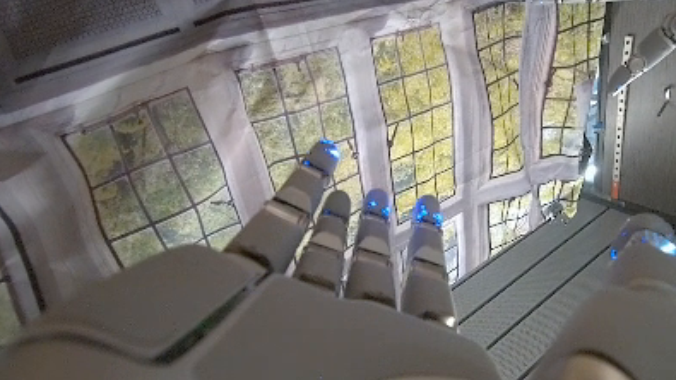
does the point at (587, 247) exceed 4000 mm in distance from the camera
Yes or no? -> No.
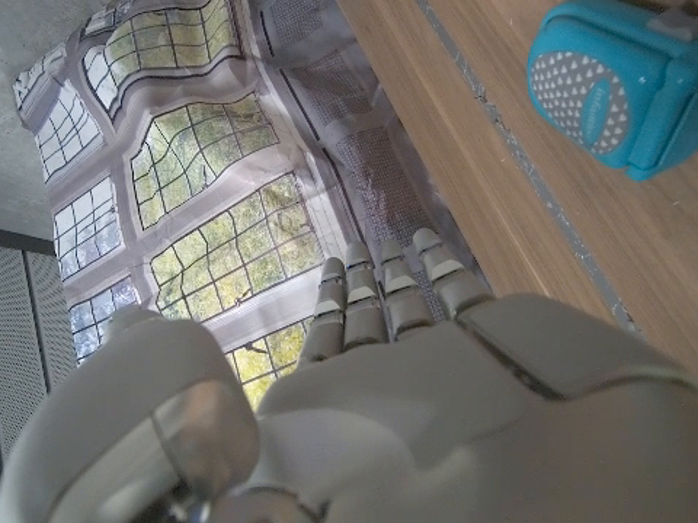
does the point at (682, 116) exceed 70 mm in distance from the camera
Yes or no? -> Yes.
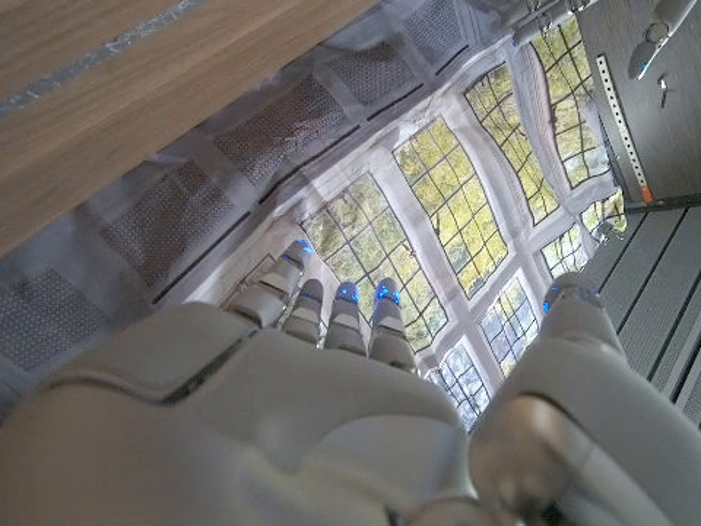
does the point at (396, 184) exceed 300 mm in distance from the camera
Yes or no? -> Yes.
